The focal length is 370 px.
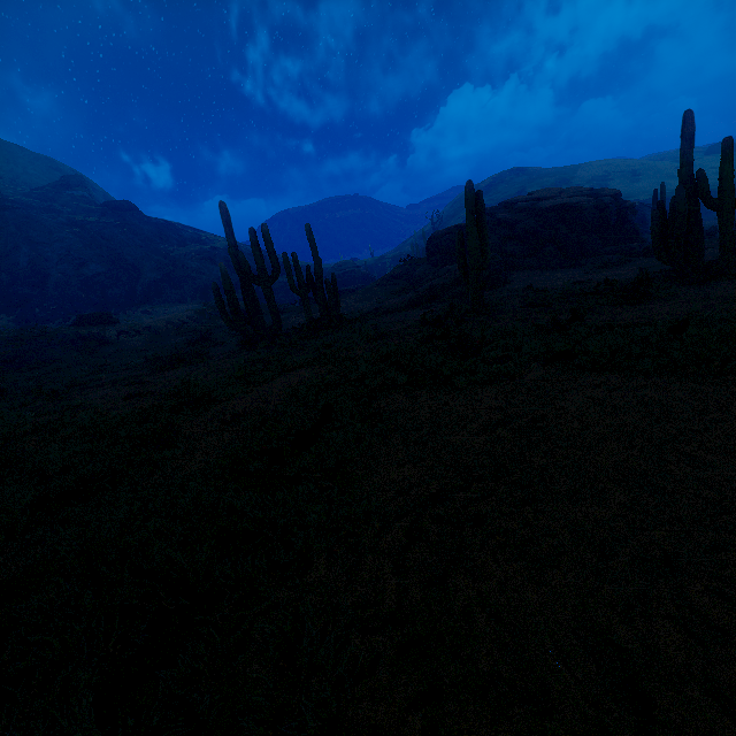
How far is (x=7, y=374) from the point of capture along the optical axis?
1633 centimetres

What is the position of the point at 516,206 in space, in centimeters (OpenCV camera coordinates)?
(934, -1013, 2308)

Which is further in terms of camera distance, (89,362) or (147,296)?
(147,296)

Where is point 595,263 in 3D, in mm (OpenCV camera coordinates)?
(10367, -4750, 16797)

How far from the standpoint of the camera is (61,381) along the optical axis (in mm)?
14305

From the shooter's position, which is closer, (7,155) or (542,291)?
(542,291)

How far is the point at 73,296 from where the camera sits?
1385 inches

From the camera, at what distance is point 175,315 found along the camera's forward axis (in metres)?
27.2

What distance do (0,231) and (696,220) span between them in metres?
56.6

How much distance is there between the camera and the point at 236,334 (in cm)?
2097

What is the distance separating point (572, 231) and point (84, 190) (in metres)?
67.1

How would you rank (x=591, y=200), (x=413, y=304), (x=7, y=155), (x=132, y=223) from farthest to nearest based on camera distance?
(x=7, y=155)
(x=132, y=223)
(x=591, y=200)
(x=413, y=304)

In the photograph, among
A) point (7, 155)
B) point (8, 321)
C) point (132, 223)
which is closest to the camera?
point (8, 321)

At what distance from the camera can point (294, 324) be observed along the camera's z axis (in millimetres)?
19656

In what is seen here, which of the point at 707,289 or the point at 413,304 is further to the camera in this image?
the point at 413,304

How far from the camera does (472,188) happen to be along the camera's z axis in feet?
31.9

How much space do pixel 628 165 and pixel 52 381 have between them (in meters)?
91.4

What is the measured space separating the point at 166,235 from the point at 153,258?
8275 millimetres

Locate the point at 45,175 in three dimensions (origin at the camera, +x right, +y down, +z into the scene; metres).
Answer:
(-55.03, -32.86, 62.78)

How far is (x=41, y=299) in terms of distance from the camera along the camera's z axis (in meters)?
33.9

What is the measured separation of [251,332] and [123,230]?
42.9m

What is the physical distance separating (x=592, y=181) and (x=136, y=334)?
76.1 m

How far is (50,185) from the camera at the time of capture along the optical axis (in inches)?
2103
